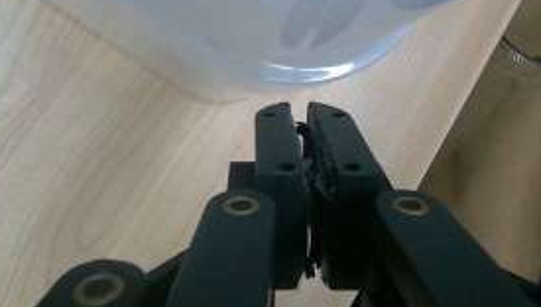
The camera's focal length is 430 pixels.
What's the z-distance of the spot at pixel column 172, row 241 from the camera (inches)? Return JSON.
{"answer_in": 7.8}
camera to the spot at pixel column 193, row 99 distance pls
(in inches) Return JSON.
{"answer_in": 7.9}
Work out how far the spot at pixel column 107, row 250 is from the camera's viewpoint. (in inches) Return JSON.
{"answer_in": 7.6}
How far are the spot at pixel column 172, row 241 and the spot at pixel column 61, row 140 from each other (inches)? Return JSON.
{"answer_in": 2.6}
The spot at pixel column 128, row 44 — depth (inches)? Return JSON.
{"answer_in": 7.5}
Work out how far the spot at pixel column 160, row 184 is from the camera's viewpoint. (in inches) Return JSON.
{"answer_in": 7.8}
